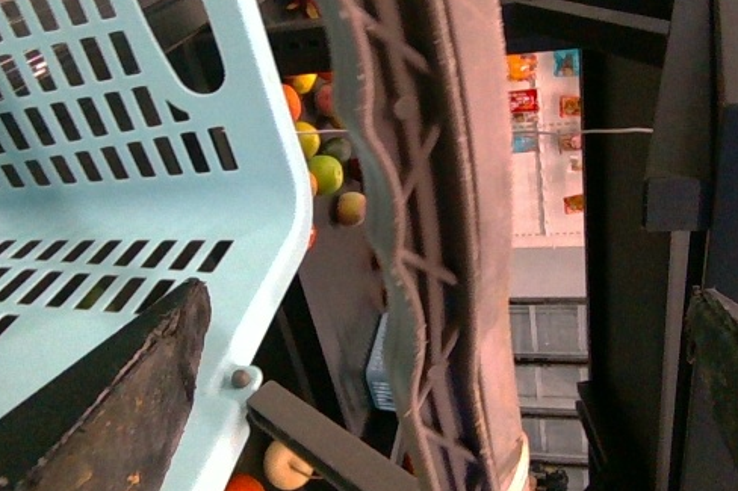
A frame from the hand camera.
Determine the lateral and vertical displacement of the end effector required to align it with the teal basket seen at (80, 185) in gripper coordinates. 17.4 cm left / 9.3 cm down.
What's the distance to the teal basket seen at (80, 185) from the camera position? 31.8 cm.
